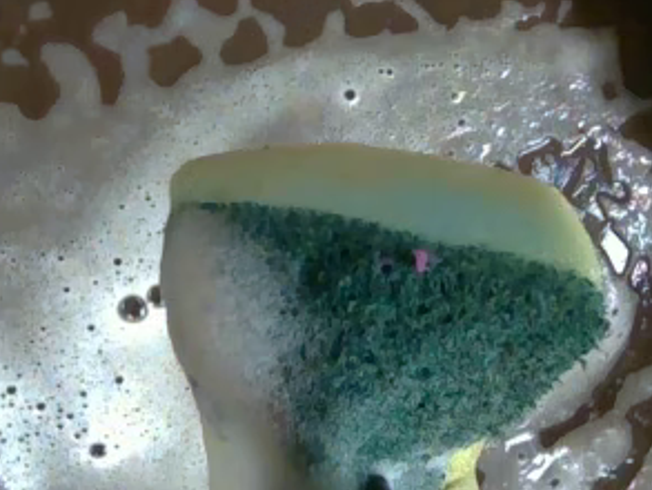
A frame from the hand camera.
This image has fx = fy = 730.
- For this image, determine the depth of the spot at (18, 18). Measure in cm. Just the number.
= 17
- What's the camera depth reading for the spot at (130, 386)? Measure in cm. Just the number.
= 21
- From the camera's point of view, which is nearer: the spot at (508, 43) or the spot at (619, 464)?
= spot at (508, 43)
- Give me the range from the camera to the spot at (581, 52). Measure in cm. Just the number.
= 22
- The spot at (14, 210) or the spot at (501, 321), which one's closer?
= spot at (501, 321)
- From the spot at (501, 321), how far is the spot at (508, 43)? Measure in cm. Just the number.
= 14
- Now find how far the spot at (130, 386) is from the spot at (18, 18). Measure in cm. Just the number.
= 10
